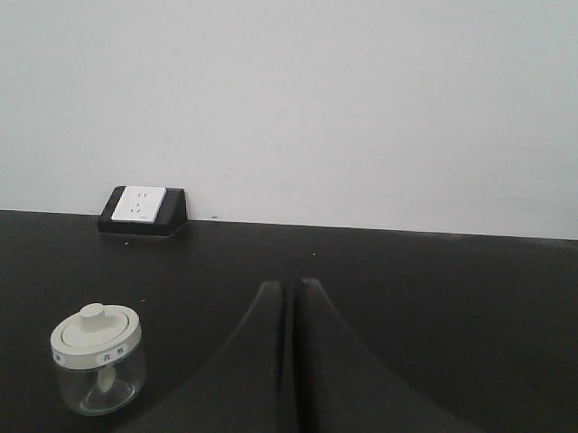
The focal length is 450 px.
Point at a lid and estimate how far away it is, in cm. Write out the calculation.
Position in the image: (101, 334)
Opposite edges: (87, 305), (103, 366)
Size in pixels = √((103 - 87)² + (366 - 305)²) = 63 px
Physical size ≈ 6.1 cm
Depth = focal length × physical size / size in pixels = 450 × 6.1 / 63 = 43.6 cm
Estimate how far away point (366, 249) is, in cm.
79.1
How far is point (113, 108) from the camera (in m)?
0.884
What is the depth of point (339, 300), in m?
0.637
